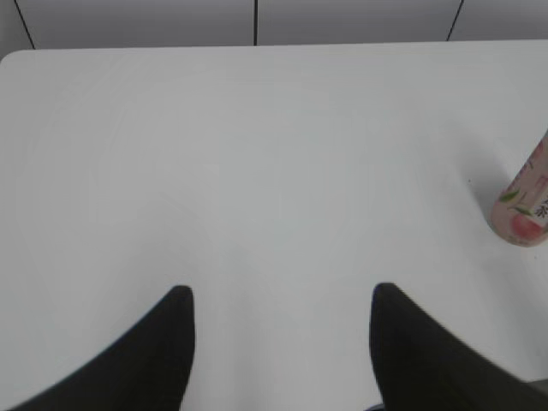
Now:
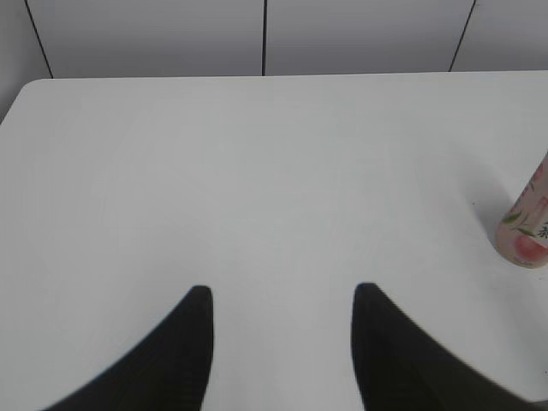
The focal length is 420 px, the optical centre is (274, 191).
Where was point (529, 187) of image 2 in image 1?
[528, 165]
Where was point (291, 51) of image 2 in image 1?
[284, 20]
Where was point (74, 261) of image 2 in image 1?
[61, 244]
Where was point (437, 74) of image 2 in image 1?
[435, 45]
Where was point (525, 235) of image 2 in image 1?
[522, 214]
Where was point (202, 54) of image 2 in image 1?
[191, 23]
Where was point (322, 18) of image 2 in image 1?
out of view
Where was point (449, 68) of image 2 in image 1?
[449, 38]
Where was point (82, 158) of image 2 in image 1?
[67, 135]
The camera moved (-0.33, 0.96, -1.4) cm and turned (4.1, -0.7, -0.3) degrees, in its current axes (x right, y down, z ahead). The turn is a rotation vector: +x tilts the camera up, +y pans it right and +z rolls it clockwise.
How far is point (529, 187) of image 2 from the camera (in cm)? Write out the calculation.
Match in image 1: (528, 165)
Lens distortion: small
Without the rotation = (528, 165) rotated by (-4.1, 0.7, 0.3) degrees = (535, 196)
Parallax in y = 196 - 187 = 9 px, too small to triangulate
Depth by eye ~ 43.0 cm
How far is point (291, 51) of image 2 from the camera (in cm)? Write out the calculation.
Match in image 1: (284, 20)
Lens distortion: small
Without the rotation = (284, 20) rotated by (-4.1, 0.7, 0.3) degrees = (290, 54)
Parallax in y = 54 - 51 = 3 px, too small to triangulate
Depth by eye ~ 77.5 cm
